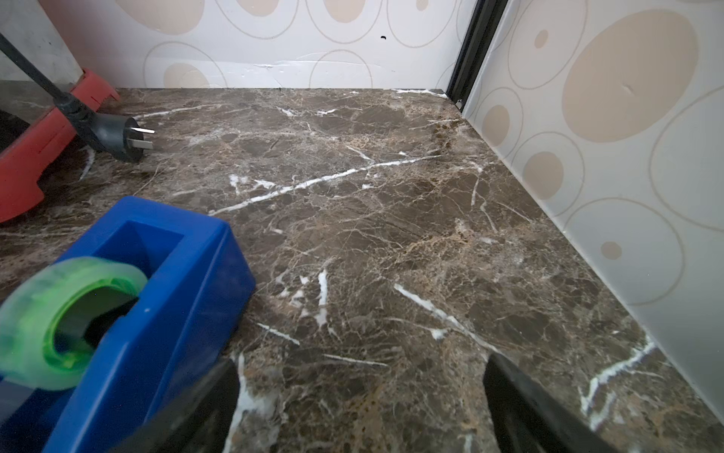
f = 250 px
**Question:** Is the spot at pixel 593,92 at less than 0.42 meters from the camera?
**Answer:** Yes.

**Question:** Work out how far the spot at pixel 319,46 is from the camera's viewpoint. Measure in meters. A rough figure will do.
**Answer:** About 0.37 meters.

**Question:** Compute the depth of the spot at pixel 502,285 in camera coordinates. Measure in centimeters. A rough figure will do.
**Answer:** About 20 centimeters.

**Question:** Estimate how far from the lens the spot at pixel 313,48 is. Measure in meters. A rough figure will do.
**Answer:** About 0.37 meters.

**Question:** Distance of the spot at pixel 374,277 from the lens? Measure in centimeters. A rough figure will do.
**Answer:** About 19 centimeters.

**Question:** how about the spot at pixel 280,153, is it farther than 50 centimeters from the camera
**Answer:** No.

